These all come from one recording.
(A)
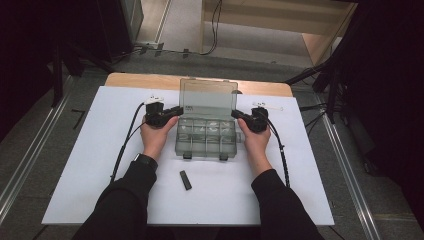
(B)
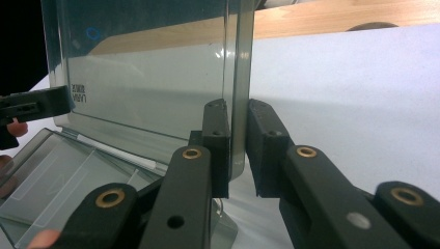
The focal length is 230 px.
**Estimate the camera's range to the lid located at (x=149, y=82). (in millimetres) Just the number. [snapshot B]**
162

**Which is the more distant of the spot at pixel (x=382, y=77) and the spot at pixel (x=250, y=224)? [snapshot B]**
spot at pixel (x=382, y=77)

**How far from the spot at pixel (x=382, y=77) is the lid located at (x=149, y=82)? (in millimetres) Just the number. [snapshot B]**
156

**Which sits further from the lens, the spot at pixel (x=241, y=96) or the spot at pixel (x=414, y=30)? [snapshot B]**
spot at pixel (x=414, y=30)

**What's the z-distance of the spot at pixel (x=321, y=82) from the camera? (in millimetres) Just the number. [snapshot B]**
163

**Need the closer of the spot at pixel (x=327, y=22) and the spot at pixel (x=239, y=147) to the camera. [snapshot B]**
spot at pixel (x=239, y=147)

